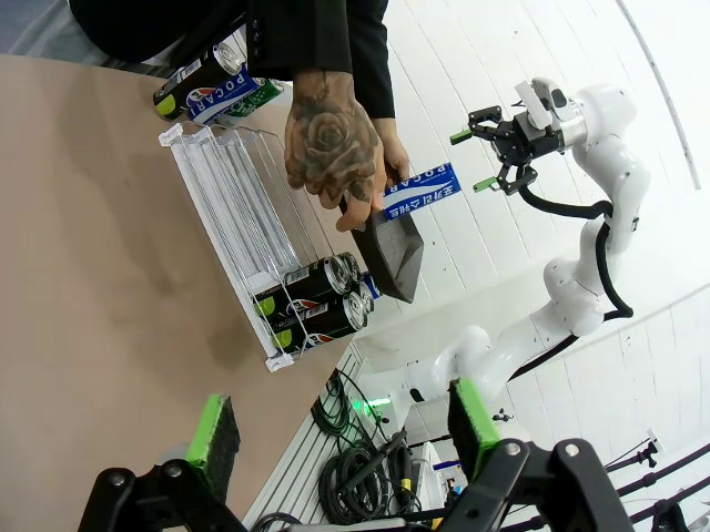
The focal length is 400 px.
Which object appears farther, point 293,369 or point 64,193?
point 293,369

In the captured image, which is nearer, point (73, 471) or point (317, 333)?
point (73, 471)

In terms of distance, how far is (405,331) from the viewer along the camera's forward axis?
2.313 metres

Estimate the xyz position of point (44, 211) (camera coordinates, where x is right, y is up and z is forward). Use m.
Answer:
(-0.298, 0.058, 0.304)

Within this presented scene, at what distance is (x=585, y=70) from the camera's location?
1634mm

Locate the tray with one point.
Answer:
(399, 251)

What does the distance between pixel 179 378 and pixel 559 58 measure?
212.1 cm

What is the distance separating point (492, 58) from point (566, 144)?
1483 mm

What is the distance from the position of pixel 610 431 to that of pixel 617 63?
241.5 cm

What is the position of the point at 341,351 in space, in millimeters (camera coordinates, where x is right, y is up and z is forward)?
(-25, -161, 794)

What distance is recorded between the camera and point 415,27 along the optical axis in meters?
1.749

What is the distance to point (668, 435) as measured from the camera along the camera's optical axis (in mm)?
2230

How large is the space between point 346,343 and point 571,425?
236.8 cm

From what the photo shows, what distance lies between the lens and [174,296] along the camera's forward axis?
0.441 meters

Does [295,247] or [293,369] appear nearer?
[293,369]

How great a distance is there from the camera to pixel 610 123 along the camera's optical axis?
54.8 centimetres

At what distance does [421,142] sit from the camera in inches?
76.83

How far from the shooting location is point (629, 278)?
1.939 meters
